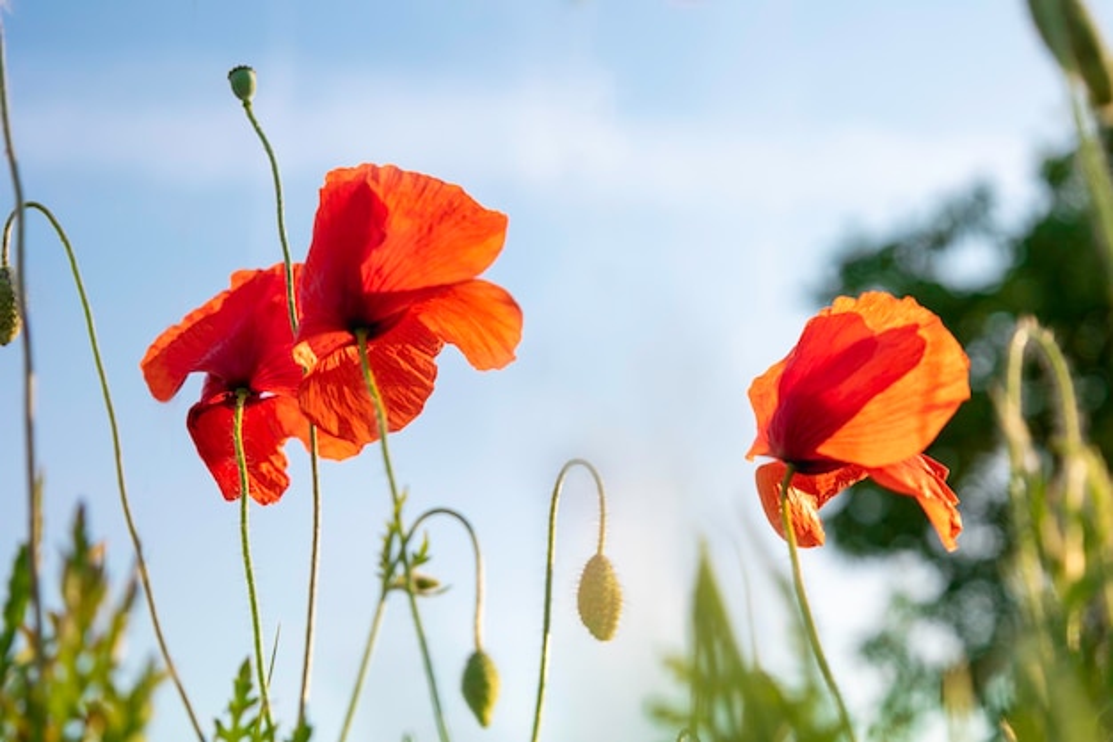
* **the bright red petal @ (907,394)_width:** 38 mm
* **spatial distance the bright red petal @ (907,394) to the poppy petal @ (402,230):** 136 mm
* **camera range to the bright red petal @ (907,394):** 549 mm
